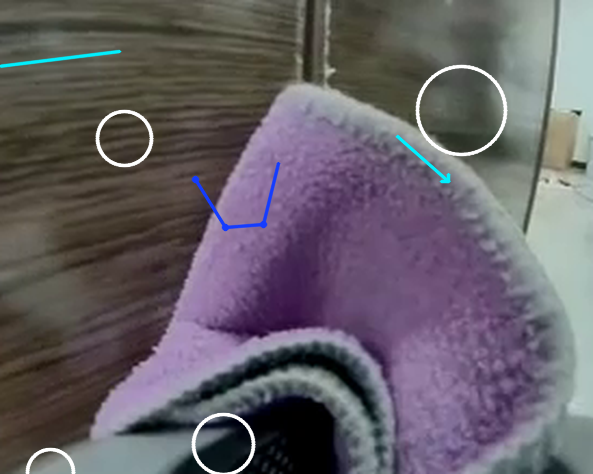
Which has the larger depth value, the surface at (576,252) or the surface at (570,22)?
surface at (570,22)

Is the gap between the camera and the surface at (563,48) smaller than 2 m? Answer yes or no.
no

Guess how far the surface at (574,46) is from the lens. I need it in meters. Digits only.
2.8

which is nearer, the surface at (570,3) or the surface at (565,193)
surface at (565,193)

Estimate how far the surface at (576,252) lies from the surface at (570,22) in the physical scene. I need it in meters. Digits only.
4.0

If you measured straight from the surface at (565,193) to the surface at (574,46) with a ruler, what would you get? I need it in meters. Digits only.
2.9

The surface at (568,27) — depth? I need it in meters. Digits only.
2.8

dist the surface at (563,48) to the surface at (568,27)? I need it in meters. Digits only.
0.3

